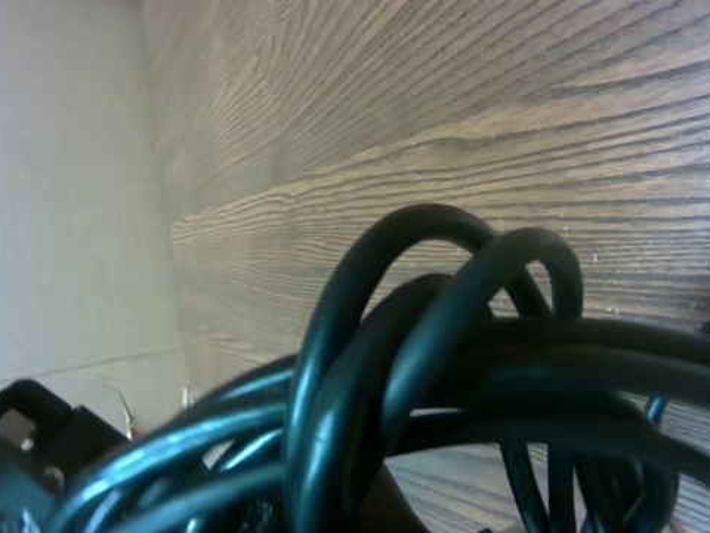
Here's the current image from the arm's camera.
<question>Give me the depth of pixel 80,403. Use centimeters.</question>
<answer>75.4 centimeters</answer>
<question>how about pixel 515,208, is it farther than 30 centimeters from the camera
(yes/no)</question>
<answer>no</answer>
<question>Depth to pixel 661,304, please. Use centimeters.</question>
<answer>16.8 centimeters</answer>
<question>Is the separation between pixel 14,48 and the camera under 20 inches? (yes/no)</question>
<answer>no</answer>
